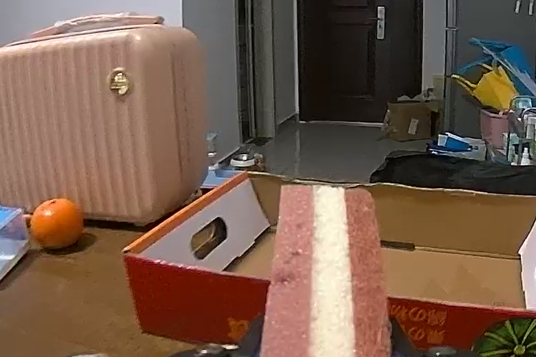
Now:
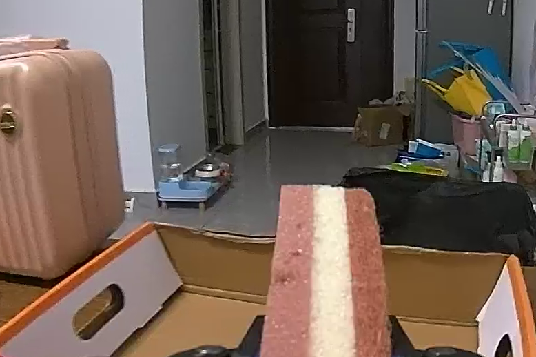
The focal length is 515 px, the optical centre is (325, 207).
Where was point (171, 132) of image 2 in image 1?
[208, 123]
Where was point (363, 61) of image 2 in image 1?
[392, 58]
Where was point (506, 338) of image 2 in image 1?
out of view
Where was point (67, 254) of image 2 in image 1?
[164, 202]
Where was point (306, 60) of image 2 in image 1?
[337, 57]
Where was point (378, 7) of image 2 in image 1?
[407, 5]
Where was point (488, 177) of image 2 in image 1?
[517, 164]
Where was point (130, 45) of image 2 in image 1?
hidden
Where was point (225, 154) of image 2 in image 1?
[258, 146]
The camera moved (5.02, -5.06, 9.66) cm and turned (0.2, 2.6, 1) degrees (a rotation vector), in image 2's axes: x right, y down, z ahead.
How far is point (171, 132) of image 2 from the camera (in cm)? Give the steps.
Same point in image 1: (208, 123)
Lens distortion: too large to triangulate
Estimated depth ≈ 305.9 cm
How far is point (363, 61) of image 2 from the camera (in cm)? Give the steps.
Same point in image 1: (392, 58)
Lens distortion: too large to triangulate
Estimated depth ≈ 465.0 cm
